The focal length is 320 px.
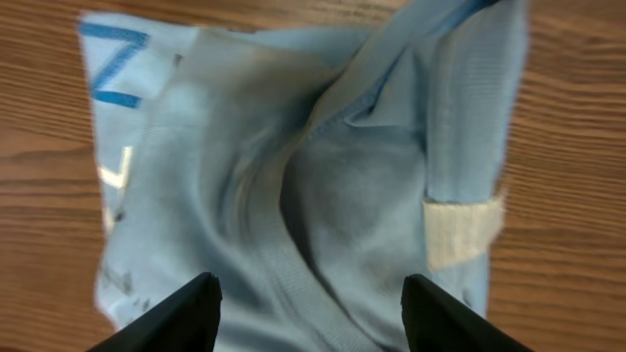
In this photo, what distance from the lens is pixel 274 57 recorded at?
0.497 ft

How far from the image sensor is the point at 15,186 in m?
0.196

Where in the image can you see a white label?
[461, 230]

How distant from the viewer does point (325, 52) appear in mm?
151

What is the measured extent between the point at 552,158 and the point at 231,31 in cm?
17.0

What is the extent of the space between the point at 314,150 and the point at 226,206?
0.055 meters

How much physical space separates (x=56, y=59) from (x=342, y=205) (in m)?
0.170

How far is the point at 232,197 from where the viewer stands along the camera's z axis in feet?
0.543

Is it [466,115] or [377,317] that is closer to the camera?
[466,115]

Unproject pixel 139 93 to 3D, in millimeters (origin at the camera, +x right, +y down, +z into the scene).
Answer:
(-84, -40, 156)

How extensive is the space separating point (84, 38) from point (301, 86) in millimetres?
108

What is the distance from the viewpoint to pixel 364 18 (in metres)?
0.144

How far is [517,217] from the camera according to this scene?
0.551ft

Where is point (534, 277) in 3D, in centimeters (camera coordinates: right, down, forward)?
(12.7, 5.8, 17.8)

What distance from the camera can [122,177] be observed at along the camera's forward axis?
0.163m

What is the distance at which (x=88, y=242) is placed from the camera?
20.5cm

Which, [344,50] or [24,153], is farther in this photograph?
[24,153]

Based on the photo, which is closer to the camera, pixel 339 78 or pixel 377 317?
pixel 339 78

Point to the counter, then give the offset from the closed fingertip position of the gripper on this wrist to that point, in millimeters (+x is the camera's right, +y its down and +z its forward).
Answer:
(40,292), offset (-193, 50, 130)
